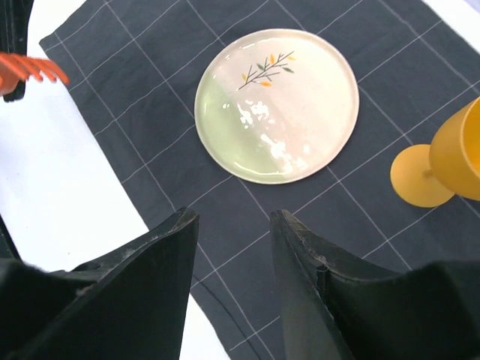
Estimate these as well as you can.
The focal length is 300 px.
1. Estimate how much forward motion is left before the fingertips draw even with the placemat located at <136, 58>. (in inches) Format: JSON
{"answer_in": 13.4}
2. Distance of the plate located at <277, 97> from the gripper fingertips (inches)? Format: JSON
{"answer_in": 10.7}
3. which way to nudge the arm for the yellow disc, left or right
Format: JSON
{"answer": "right"}
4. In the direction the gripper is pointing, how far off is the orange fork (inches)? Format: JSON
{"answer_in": 1.0}
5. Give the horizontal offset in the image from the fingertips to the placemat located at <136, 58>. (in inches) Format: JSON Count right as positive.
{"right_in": -6.0}
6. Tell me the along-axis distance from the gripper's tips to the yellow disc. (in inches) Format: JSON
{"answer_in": 5.3}
